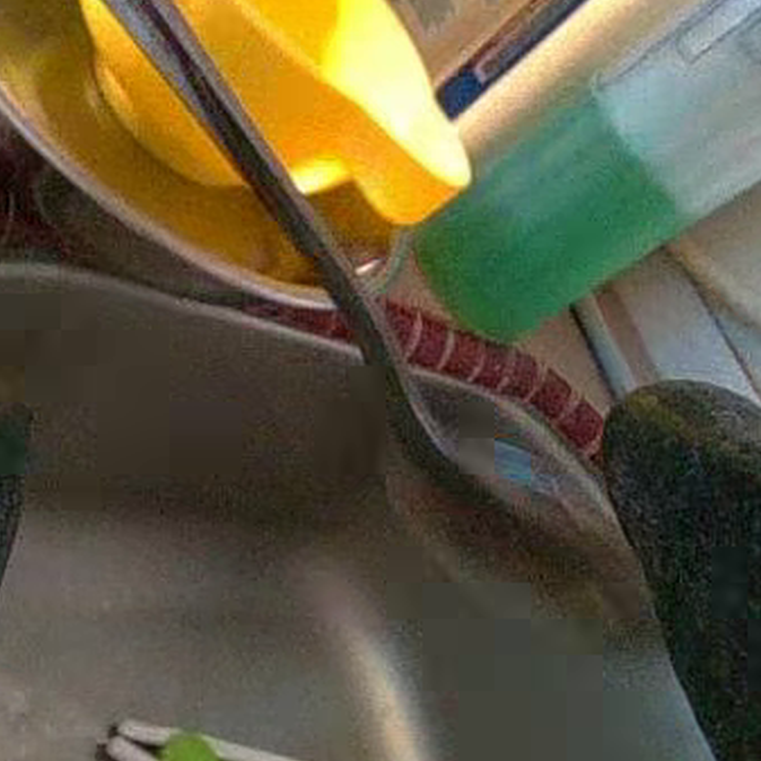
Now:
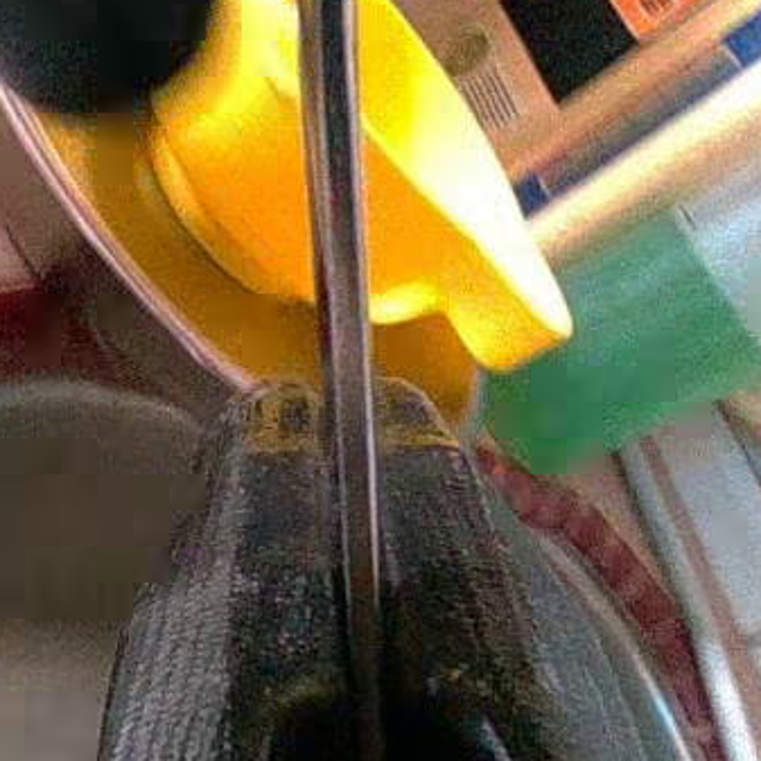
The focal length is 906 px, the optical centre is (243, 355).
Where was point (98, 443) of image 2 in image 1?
[63, 316]
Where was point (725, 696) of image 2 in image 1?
hidden
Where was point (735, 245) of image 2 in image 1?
[640, 104]
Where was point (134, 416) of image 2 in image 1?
[91, 290]
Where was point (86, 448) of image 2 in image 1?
[54, 321]
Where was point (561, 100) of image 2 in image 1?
out of view
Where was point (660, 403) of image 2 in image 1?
[590, 260]
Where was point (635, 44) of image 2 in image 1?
out of view
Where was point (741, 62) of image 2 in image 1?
out of view
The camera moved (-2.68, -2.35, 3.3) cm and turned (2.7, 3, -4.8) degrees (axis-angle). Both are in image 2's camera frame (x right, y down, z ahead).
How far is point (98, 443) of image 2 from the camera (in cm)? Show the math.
In image 1: (63, 316)
Lens distortion: small
Corrected for the turn = (63, 316) rotated by (-2.7, -3, 4.8) degrees = (16, 341)
Disparity in y = 341 − 443 = -102 px
Pixels from centre = 341 − 355 = -14 px
Depth = (focal length × move down − pixels from centre × move ahead) ÷ disparity = (906 × (-2.35) − (-14) × 3.3) ÷ (-102) = (-2129.1 − (-46.2)) ÷ (-102) = -2082.9 ÷ (-102) = 20.4 cm
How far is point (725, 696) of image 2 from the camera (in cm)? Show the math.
In image 1: hidden, so can't triangulate
Estimated depth ≈ 32.6 cm
